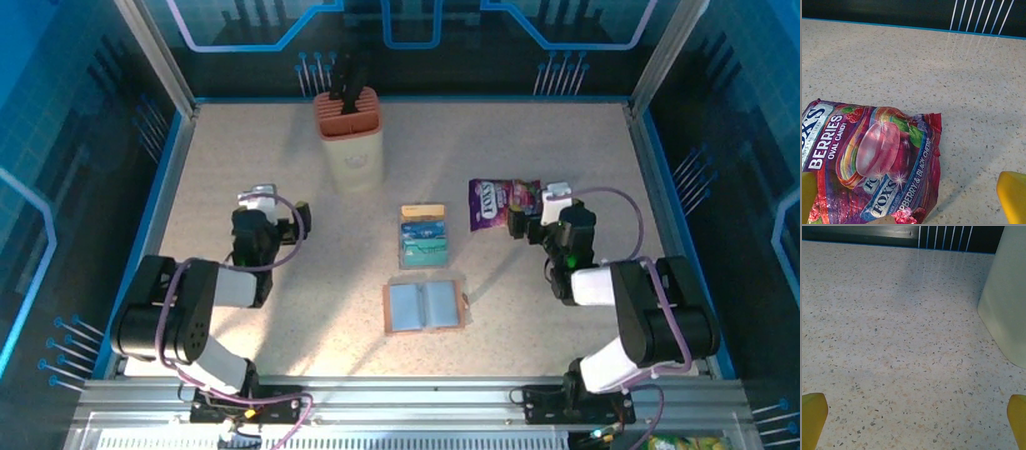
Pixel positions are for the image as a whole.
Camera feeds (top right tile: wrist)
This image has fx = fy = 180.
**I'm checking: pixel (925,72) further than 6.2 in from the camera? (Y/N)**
Y.

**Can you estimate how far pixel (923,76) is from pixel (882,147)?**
Around 6.3 in.

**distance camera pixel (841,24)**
Around 15.2 in.

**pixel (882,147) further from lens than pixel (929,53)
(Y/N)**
N.

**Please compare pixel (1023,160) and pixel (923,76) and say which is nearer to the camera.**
Pixel (1023,160).

